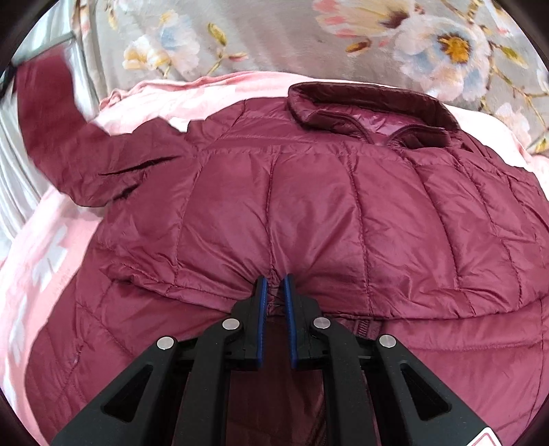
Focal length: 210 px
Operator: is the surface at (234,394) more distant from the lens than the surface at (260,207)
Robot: no
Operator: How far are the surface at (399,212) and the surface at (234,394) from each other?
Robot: 14.4 centimeters
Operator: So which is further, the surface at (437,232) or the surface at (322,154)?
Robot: the surface at (322,154)
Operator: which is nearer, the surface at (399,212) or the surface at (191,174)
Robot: the surface at (399,212)
